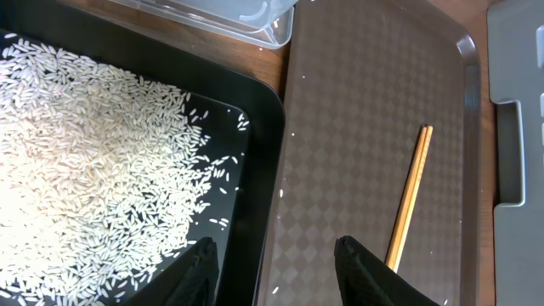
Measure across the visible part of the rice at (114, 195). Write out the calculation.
True size ≈ 14.6 cm
Edges: (114, 67), (114, 289)
Size in pixels = 289 − 67 = 222 px
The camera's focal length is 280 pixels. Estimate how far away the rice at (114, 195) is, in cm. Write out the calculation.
Distance = focal length × true size / size in pixels = 280 × 14.6 / 222 = 18.4 cm
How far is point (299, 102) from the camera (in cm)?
25.2
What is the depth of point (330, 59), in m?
0.273
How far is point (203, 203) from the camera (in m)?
0.206
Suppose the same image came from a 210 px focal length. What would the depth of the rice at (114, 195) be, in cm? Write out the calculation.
Distance = focal length × true size / size in pixels = 210 × 14.6 / 222 = 13.8 cm
